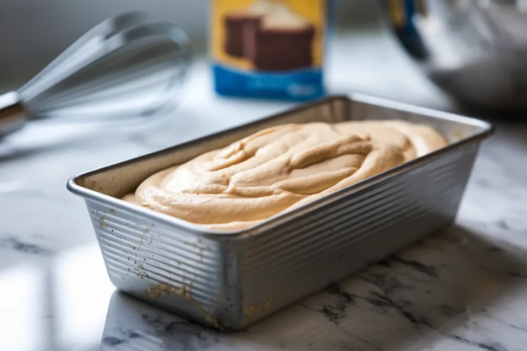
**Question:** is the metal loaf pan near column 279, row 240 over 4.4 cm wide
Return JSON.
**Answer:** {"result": true}

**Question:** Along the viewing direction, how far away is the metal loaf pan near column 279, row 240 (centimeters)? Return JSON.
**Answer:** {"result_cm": 61.2}

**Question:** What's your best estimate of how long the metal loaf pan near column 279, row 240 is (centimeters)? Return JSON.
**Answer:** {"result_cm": 21.5}

